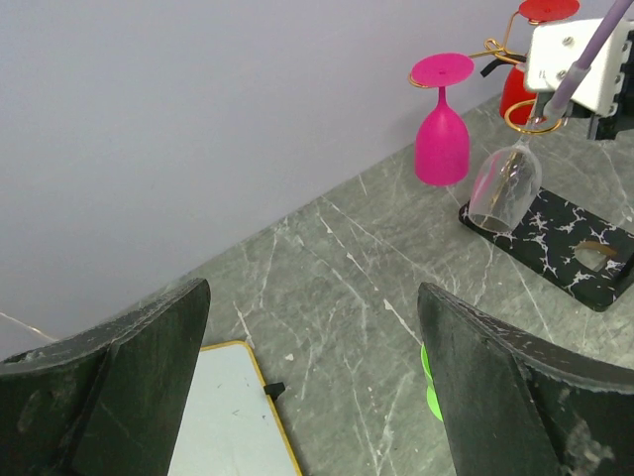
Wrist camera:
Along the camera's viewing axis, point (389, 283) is 65.3cm out.
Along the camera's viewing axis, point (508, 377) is 7.8cm out.
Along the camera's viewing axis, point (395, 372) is 56.5cm out.
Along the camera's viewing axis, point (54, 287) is 64.6cm out.
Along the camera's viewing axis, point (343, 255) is 70.7cm out.
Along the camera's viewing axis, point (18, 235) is 56.0cm out.
